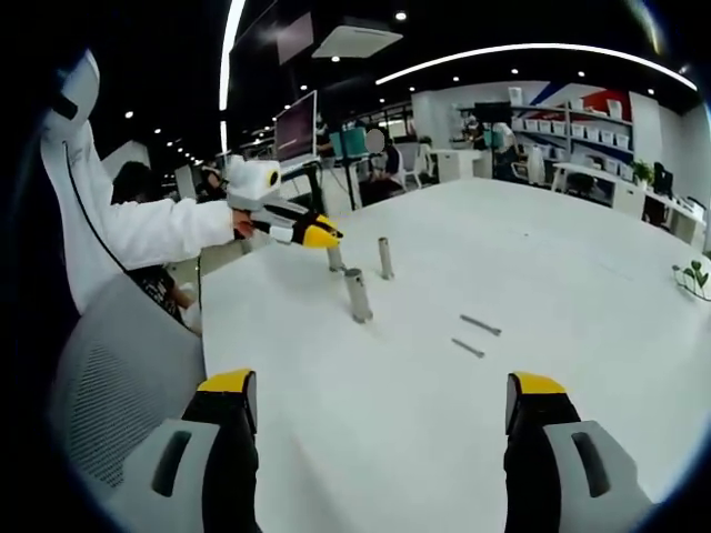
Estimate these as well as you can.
pixel <293, 432> vs pixel <540, 382> depth delta (centimeters) = 8
Euclidean distance pixel <316, 303> to pixel <511, 169> (centimeters) = 433
pixel <511, 169> depth from viewpoint (centimeters) = 331
